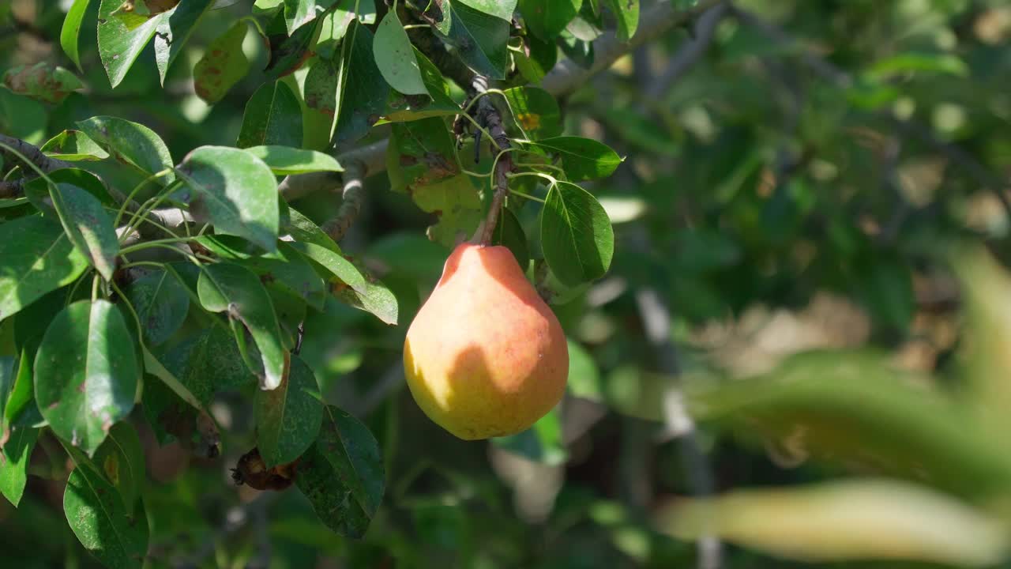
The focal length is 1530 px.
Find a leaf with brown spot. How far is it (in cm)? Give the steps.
Pixel: (221, 65)
Endpoints: (203, 99), (244, 21)
Size in the image = √((244 - 203)² + (99 - 21)²) = 88 px
Real size ≈ 5.0 cm
Depth = focal length × real size / size in the image = 1530 × 5.0 / 88 = 86.9 cm
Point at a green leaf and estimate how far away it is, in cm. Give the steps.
Pixel: (87, 373)
Endpoints: (81, 447), (97, 299)
Size in the image = √((97 - 81)² + (447 - 299)²) = 149 px
Real size ≈ 6.2 cm
Depth = focal length × real size / size in the image = 1530 × 6.2 / 149 = 63.7 cm
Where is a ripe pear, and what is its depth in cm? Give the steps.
Pixel: (484, 348)
Endpoints: (476, 245), (493, 435)
Size in the image = √((493 - 476)² + (435 - 245)²) = 191 px
Real size ≈ 8.9 cm
Depth = focal length × real size / size in the image = 1530 × 8.9 / 191 = 71.3 cm
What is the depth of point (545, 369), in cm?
71.2
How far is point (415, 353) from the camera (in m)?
0.721
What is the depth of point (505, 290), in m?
0.727
